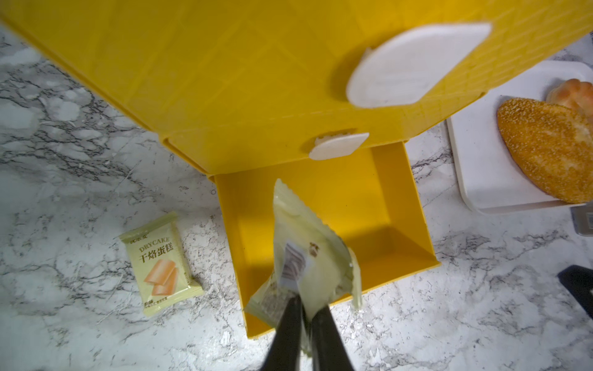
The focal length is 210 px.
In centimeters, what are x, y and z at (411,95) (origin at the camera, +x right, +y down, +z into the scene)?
(4.2, -3.4, 8.1)

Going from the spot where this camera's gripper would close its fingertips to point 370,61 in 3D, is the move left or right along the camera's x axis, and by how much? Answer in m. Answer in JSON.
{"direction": "right", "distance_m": 0.019}

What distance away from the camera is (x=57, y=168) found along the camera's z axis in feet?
0.681

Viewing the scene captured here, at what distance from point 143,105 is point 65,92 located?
26.3 cm

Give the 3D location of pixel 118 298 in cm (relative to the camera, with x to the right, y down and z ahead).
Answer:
(-18.0, 10.0, 20.1)

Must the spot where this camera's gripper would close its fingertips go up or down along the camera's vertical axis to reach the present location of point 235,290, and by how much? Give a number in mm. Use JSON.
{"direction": "down", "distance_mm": 51}

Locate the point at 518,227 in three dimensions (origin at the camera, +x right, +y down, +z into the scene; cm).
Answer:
(30.3, 5.1, 29.2)

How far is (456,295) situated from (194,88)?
0.337 m

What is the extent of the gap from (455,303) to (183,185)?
0.352 m

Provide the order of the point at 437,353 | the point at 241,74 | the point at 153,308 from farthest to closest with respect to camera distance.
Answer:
the point at 437,353, the point at 153,308, the point at 241,74

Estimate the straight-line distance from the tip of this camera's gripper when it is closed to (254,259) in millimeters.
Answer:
140

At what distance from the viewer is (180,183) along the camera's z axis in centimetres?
22.5

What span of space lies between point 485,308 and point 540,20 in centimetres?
31.9

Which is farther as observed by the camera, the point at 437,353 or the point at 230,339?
the point at 437,353

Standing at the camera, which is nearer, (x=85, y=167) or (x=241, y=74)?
(x=241, y=74)

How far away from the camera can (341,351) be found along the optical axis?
2.39 inches

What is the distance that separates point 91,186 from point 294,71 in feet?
0.851

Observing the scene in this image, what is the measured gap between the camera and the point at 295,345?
2.50 inches

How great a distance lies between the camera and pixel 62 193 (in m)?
0.205

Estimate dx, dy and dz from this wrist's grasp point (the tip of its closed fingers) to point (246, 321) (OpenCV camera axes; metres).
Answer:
(-0.045, 0.049, 0.070)

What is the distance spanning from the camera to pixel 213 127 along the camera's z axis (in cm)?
8.8

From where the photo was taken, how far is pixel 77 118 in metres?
0.217

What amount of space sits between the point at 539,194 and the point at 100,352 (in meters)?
0.566

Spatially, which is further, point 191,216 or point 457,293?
point 457,293

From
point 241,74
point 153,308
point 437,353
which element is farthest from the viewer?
point 437,353

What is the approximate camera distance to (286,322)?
0.072 metres

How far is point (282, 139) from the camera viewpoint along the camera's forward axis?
0.118 metres
